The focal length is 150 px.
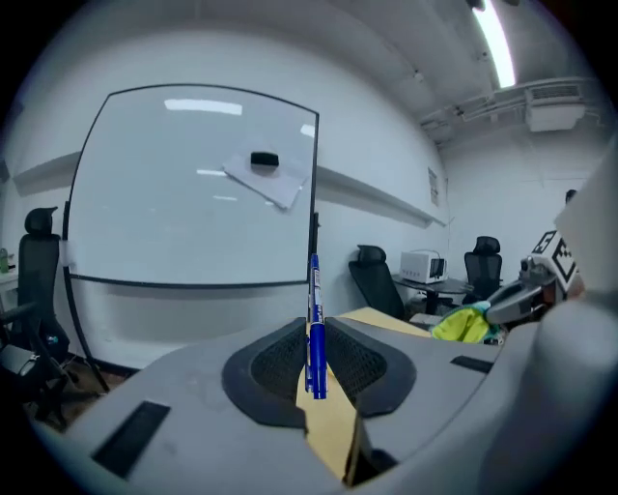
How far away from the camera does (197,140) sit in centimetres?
39.6

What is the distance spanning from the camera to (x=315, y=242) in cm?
66.6

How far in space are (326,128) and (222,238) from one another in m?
0.951

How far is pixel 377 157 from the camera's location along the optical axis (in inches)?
41.96

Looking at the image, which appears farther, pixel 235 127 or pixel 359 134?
pixel 359 134

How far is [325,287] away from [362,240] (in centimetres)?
51.8

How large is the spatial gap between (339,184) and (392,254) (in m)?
0.945

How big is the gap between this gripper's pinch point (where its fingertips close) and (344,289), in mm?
1114

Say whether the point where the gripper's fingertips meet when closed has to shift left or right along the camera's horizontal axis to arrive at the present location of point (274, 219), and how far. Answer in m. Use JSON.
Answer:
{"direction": "left", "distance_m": 0.154}

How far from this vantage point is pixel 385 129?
113.6 cm

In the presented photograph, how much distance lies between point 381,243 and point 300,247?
1024mm

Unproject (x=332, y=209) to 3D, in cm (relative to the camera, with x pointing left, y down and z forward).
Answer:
(-16.2, -28.7, 105.9)

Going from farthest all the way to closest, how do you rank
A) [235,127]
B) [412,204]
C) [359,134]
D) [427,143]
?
1. [427,143]
2. [412,204]
3. [359,134]
4. [235,127]

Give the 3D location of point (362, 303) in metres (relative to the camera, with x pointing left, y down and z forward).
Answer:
(-0.482, 0.518, 1.268)

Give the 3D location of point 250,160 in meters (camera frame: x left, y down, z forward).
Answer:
(0.233, -0.339, 0.489)

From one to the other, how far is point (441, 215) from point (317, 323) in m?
2.861

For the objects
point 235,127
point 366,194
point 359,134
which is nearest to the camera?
point 235,127

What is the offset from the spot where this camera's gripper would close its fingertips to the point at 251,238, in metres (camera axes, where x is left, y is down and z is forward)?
(0.236, -0.089, 0.424)

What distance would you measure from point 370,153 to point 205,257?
1.317 m

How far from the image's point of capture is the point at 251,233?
53.3 cm

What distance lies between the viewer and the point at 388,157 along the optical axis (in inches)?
45.14

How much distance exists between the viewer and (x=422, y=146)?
1577 millimetres

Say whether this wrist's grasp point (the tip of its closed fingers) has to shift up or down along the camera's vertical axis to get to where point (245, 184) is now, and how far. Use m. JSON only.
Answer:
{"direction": "up", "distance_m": 0.297}

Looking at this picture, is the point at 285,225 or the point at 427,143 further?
the point at 427,143

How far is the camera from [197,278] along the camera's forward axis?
0.446m

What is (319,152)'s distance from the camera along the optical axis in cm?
80.6

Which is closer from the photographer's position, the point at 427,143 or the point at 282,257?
the point at 282,257
